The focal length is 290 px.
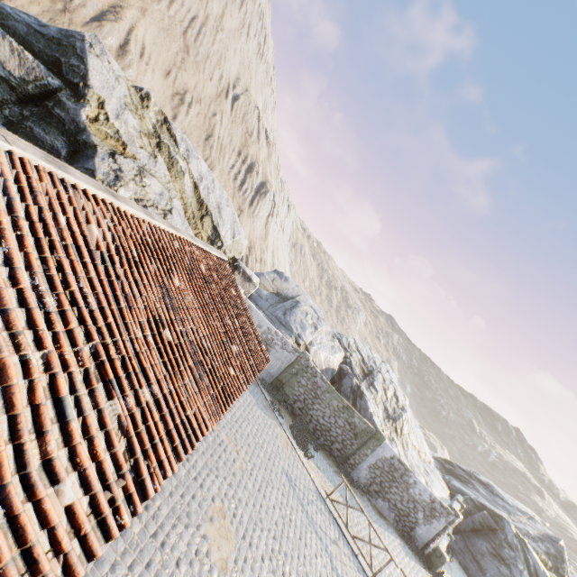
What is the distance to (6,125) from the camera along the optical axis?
11.1m

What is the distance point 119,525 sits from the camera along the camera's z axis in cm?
269

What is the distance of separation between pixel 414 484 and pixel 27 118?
2575 cm

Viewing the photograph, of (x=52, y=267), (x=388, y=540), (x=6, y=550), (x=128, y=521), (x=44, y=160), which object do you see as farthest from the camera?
(x=388, y=540)

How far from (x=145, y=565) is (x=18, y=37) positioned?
19.1 m

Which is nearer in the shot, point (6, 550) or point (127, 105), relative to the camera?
point (6, 550)

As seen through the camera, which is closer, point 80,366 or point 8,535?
point 8,535

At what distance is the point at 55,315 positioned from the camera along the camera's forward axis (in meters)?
2.96

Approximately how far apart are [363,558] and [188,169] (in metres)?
19.6

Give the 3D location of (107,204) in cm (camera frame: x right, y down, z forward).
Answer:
(-299, -139, 477)

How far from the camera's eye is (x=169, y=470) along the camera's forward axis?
3447 millimetres

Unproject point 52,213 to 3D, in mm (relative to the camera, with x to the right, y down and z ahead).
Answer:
(-2900, -926, 3549)

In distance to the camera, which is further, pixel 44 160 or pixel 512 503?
pixel 512 503

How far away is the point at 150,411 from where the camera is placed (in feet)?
12.0

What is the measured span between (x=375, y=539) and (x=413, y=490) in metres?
4.43

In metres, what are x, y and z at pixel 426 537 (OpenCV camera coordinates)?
(7.91, 14.26, 16.50)

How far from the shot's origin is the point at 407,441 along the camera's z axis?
24.7 m

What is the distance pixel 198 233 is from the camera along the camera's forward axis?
16.3 m

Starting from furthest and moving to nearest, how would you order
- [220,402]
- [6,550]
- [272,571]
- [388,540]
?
[388,540]
[272,571]
[220,402]
[6,550]

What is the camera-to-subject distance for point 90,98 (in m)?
11.6

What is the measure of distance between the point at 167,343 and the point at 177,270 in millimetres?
2156

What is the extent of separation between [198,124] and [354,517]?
4144 cm

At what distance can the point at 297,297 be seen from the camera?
2394cm
